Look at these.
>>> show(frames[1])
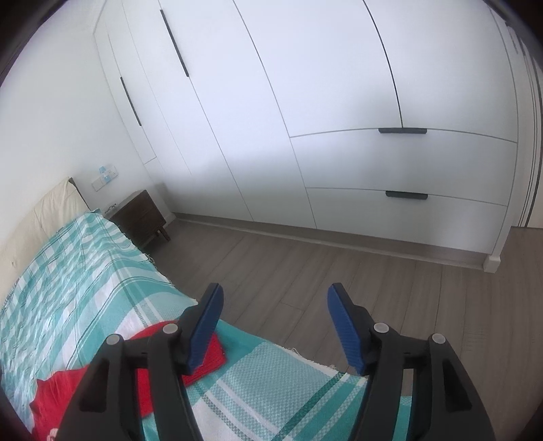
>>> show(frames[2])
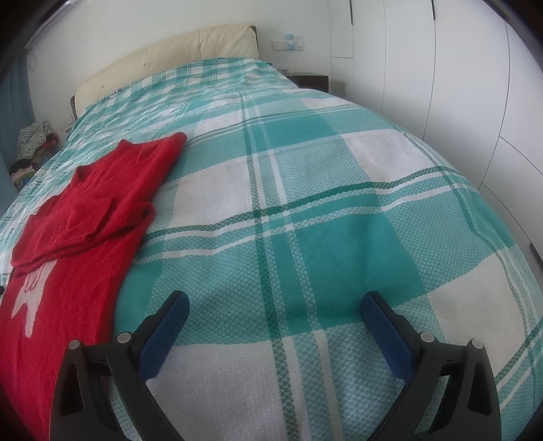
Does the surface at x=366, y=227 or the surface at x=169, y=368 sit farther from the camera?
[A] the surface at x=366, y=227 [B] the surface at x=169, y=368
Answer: [A] the surface at x=366, y=227
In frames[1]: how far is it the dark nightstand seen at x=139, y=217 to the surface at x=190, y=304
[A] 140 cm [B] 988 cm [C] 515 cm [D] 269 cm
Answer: [A] 140 cm
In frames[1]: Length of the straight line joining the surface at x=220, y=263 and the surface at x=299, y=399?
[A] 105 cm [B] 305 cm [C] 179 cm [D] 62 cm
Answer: [A] 105 cm
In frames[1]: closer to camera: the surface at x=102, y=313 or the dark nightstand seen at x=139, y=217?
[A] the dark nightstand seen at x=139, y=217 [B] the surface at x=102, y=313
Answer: [B] the surface at x=102, y=313
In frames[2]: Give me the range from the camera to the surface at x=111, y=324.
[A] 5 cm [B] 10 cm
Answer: [B] 10 cm
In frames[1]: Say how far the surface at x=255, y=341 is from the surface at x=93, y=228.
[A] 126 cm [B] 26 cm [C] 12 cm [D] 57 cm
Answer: [A] 126 cm
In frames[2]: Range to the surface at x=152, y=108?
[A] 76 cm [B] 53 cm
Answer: [A] 76 cm
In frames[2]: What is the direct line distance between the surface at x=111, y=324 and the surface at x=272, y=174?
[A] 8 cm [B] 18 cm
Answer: [B] 18 cm
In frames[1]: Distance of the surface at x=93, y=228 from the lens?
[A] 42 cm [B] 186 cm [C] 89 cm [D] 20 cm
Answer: [C] 89 cm
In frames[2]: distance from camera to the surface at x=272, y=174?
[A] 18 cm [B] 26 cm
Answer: [A] 18 cm
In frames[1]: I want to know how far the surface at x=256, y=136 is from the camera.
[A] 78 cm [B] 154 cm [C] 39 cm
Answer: [A] 78 cm
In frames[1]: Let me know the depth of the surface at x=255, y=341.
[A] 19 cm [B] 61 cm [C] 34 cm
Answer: [A] 19 cm
